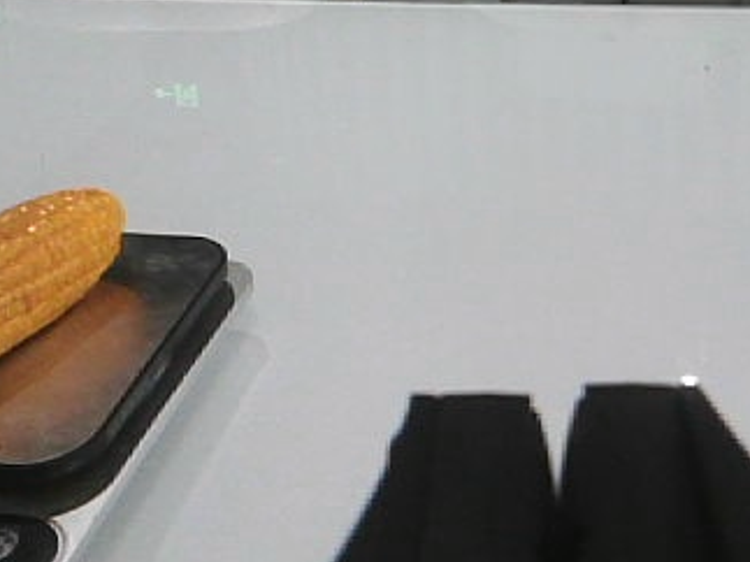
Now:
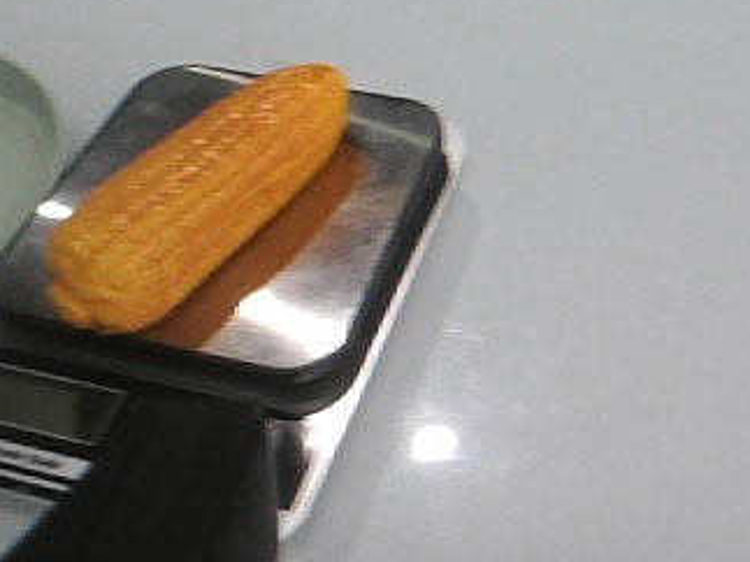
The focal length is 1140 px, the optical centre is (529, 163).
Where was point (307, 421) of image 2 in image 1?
[54, 522]
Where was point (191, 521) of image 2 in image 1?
on the gripper
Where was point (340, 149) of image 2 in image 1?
[112, 273]
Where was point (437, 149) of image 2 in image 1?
[220, 275]
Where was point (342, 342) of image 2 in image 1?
[95, 437]
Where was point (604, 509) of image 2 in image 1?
out of view
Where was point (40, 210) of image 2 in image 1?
out of view
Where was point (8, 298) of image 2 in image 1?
out of view
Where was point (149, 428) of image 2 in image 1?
on the gripper
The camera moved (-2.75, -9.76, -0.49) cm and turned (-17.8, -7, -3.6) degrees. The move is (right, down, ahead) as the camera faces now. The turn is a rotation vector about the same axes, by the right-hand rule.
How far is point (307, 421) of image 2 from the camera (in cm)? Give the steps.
In image 1: (54, 522)
Lens distortion: small
Corrected for the turn = (54, 522) rotated by (17.8, 7, 3.6) degrees = (218, 126)
Disparity in y = 126 − 421 = -295 px
Pixels from centre = 126 − 163 = -37 px
Depth = (focal length × move down − pixels from centre × move ahead) / disparity = (1140 × (-9.76) − (-37) × (-0.49)) / (-295) = (-11126.4 − 18.13) / (-295) = -11144.53 / (-295) = 37.8 cm
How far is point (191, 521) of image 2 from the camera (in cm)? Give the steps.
In image 1: it moves with the camera, so can't triangulate
Depth by eye ≈ 8.9 cm
